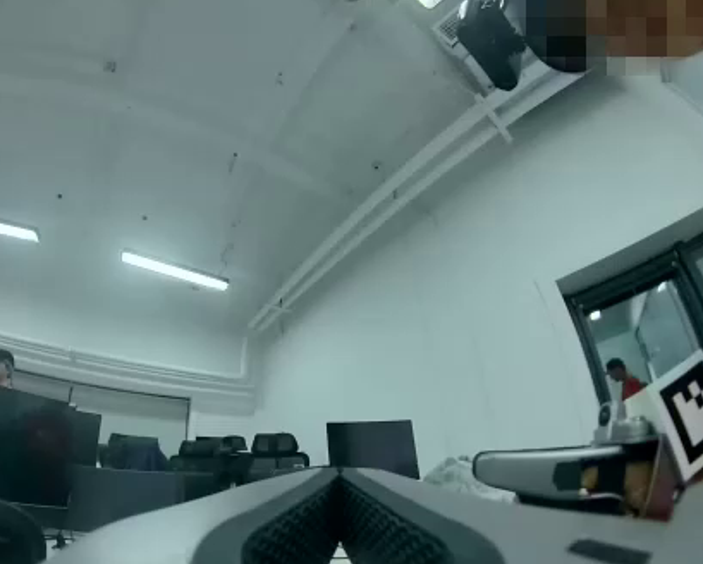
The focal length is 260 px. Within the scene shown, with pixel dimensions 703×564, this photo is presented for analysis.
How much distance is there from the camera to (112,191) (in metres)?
2.08

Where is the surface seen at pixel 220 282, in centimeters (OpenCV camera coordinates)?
(-140.7, -2.7, 262.7)

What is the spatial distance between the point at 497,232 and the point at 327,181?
155.6 cm

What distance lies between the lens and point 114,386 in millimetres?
2519

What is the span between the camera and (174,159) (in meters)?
2.04

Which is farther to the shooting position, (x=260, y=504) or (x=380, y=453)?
(x=380, y=453)

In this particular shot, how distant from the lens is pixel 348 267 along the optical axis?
9.288 ft

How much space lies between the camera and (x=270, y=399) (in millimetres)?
3156

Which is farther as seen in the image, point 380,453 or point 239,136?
point 239,136

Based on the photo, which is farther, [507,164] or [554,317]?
[507,164]

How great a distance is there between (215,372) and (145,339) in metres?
1.15

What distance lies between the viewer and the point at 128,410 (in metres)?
2.52

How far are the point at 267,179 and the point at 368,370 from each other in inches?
78.94

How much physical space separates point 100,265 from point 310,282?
2.96 m

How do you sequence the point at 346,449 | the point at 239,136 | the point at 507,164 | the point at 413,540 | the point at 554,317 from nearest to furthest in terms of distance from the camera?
the point at 413,540, the point at 346,449, the point at 554,317, the point at 507,164, the point at 239,136

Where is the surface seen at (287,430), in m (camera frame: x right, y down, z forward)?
(-0.740, 1.730, 2.642)

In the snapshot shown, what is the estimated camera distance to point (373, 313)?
2.30 metres

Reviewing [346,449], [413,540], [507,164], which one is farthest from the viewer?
[507,164]

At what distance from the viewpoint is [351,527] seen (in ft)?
0.25

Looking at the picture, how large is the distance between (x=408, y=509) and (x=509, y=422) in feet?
5.13

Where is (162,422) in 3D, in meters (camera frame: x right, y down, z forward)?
(-2.646, 1.858, 2.712)

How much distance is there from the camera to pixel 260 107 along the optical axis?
1.87 m

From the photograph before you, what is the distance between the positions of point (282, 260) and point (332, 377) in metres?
1.65
